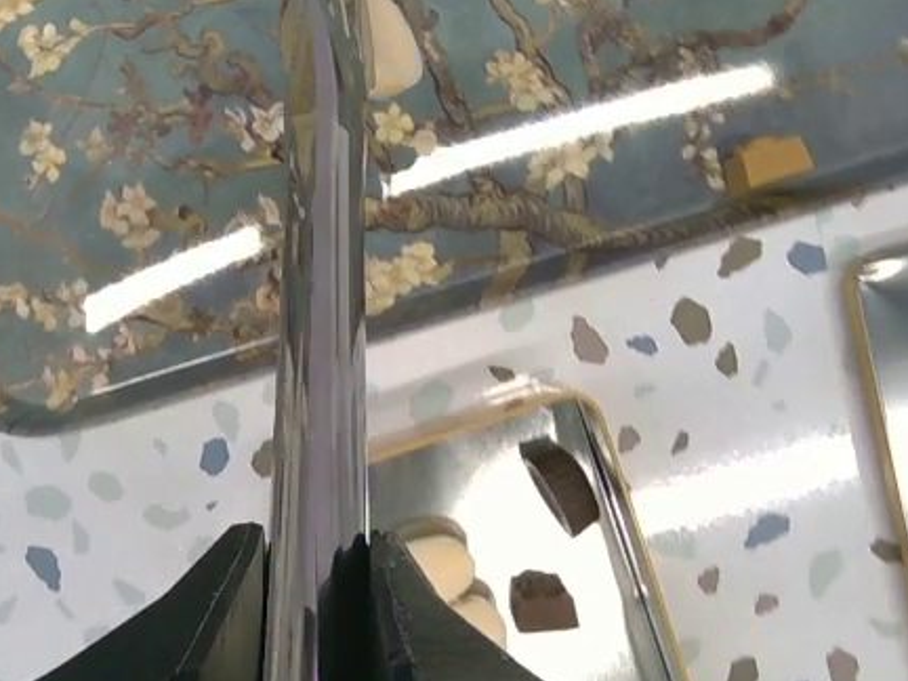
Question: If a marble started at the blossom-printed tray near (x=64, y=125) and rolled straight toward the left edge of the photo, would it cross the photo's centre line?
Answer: No.

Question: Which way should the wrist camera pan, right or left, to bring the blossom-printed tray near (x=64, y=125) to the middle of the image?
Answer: Left.

